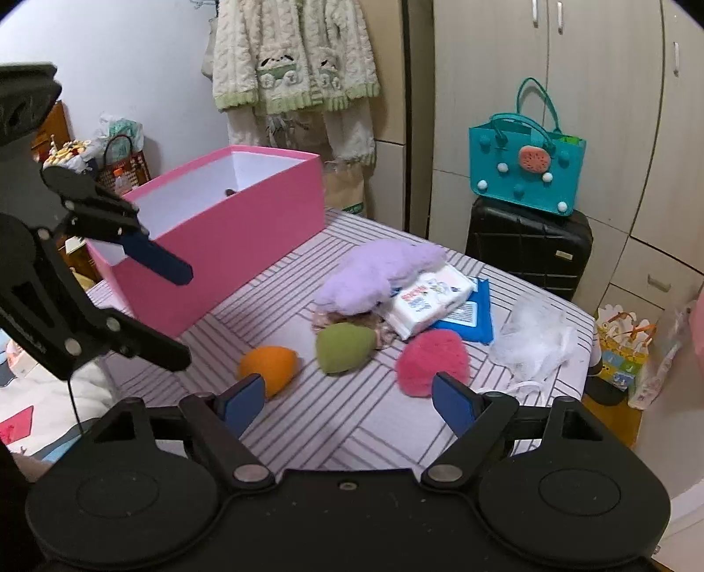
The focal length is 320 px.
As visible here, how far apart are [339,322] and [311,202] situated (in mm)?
196

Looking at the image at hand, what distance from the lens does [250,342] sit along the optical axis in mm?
308

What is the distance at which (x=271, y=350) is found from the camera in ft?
0.850

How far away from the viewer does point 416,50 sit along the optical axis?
88.8 cm

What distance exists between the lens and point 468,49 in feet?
2.249

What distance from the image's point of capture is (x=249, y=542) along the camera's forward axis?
1.52 inches

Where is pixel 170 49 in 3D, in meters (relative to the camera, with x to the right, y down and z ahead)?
(-0.773, -1.119, 0.947)

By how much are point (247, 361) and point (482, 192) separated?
2.585ft

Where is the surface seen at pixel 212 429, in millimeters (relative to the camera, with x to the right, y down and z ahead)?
(-34, 31, 73)

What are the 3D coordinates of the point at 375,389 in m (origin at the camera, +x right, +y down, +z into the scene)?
(0.023, 0.069, 0.263)

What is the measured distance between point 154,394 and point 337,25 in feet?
3.823

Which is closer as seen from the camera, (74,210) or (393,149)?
(74,210)

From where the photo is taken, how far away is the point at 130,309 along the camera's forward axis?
262 mm

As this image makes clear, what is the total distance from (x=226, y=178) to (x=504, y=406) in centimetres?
54.5

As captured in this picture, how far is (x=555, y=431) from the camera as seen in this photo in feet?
0.208

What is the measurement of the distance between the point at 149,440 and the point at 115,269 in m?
0.238

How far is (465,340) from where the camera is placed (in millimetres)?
295

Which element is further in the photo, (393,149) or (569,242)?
(393,149)

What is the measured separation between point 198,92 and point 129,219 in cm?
146.1

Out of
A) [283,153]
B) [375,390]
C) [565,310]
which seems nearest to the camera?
[375,390]

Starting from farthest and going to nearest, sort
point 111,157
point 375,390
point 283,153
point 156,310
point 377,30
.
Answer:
point 111,157, point 377,30, point 283,153, point 156,310, point 375,390

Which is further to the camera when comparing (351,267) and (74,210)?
(351,267)

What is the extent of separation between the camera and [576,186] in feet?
2.057
